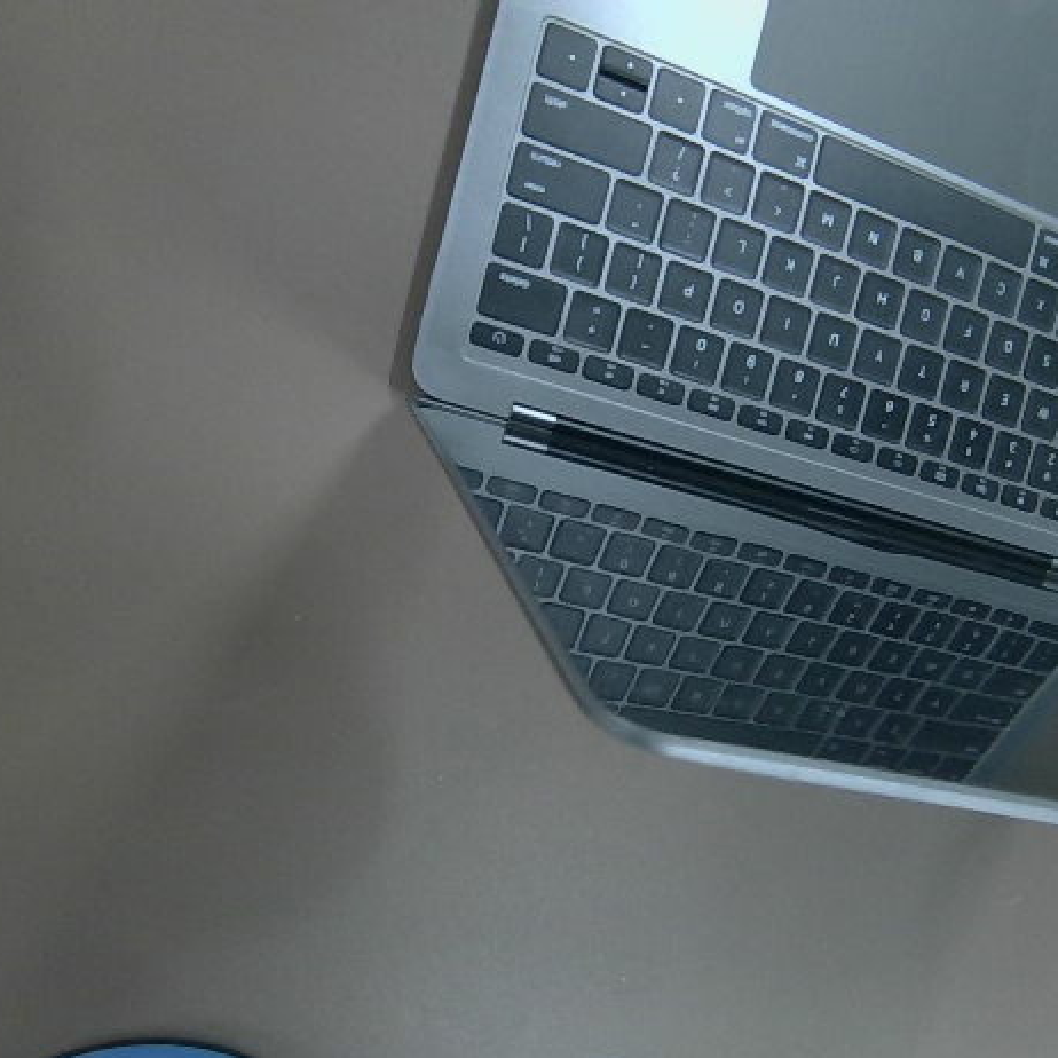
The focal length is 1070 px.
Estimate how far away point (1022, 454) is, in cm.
39.4
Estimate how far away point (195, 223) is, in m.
0.304
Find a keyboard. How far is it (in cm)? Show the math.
Pixel: (701, 253)
Opposite edges: (785, 446), (878, 156)
Apparent size = sqrt((878 - 785)^2 + (446 - 156)^2) = 305 px
Physical size ≈ 10.3 cm
Depth = focal length * physical size / apparent size = 1070 * 10.3 / 305 = 36.1 cm
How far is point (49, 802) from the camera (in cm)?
30.8
